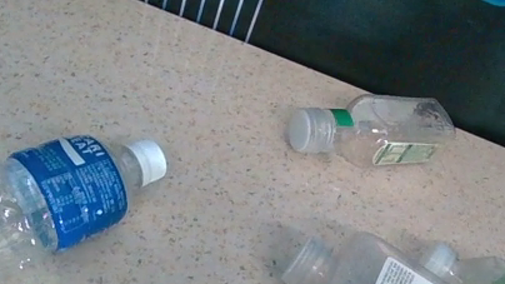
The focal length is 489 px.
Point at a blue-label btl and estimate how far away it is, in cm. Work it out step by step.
Position in the image: (45, 200)
Opposite edges: (12, 154), (44, 254)
Span in the image = √((44 − 12)² + (254 − 154)²) = 105 px
Physical span ≈ 5.9 cm
Depth = focal length × physical span / span in the image = 489 × 5.9 / 105 = 27.5 cm
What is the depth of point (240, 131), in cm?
44.5
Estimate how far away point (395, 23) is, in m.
0.511
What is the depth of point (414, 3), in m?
0.494
